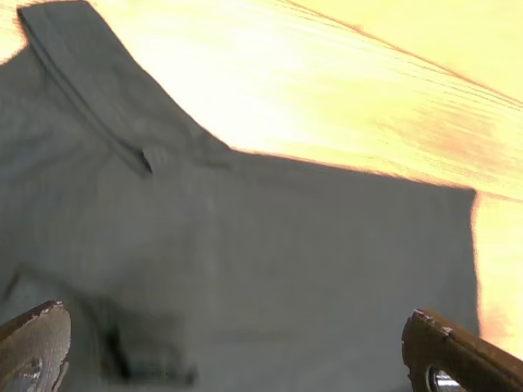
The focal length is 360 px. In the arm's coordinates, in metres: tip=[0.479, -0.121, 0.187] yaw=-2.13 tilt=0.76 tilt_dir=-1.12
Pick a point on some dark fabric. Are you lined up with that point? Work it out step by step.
Dark fabric: pixel (241, 267)
Where the gripper would land if lowered vertically: (119, 279)
Gap right in the picture ≈ 0.102 m
Gap up in the picture ≈ 0.010 m
Picture right, in the arm's axes = (cos(yaw), sin(yaw)) = (cos(-2.13), sin(-2.13)) = (-0.531, -0.848)
Picture up, in the arm's axes = (-sin(yaw), cos(yaw)) = (0.848, -0.531)
Move = gap right * picture right + gap up * picture up = 0.102 * (-0.531, -0.848) + 0.010 * (0.848, -0.531) = (-0.046, -0.092) m
Goal = tip + move = (0.479, -0.121) + (-0.046, -0.092) = (0.433, -0.213) m
Distance to move = sqrt((-0.046)^2 + (-0.092)^2) = 0.103 m
Lined up (within 0.02 m)? 0.103 >= 0.02, so no
